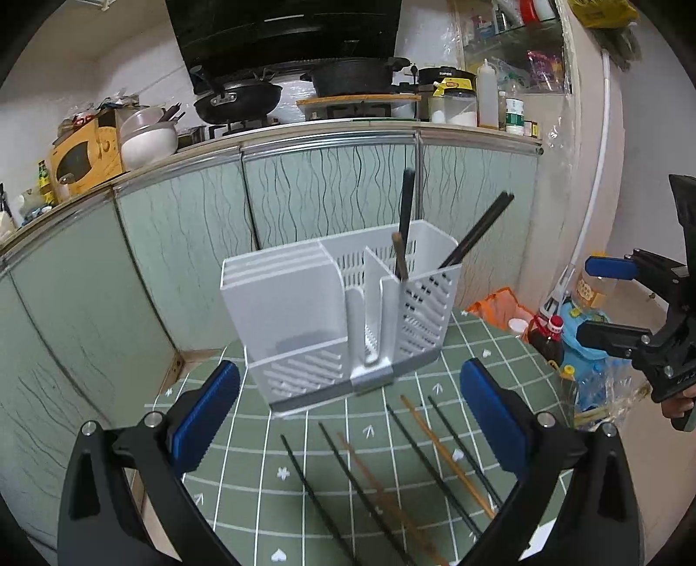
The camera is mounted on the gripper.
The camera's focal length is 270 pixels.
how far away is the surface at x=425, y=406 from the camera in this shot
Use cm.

The camera is 30.3 centimeters from the surface at x=425, y=406.

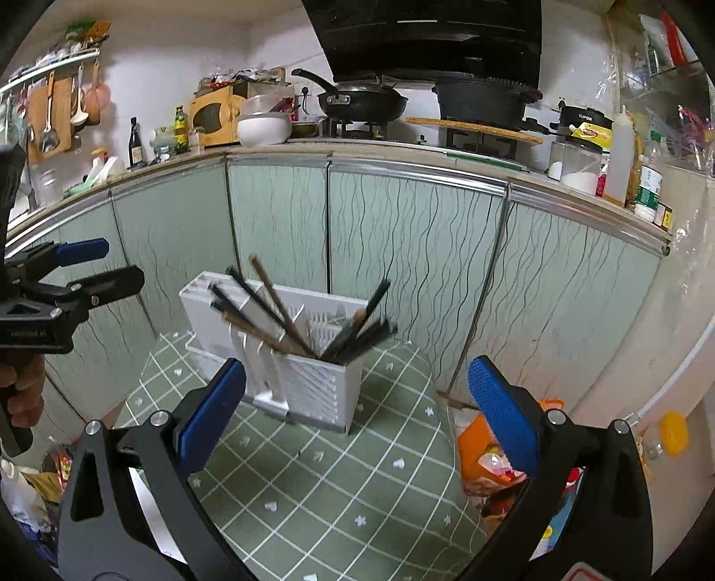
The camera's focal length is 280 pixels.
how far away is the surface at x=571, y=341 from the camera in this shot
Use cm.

The camera is 52.0 centimeters from the surface at x=571, y=341.

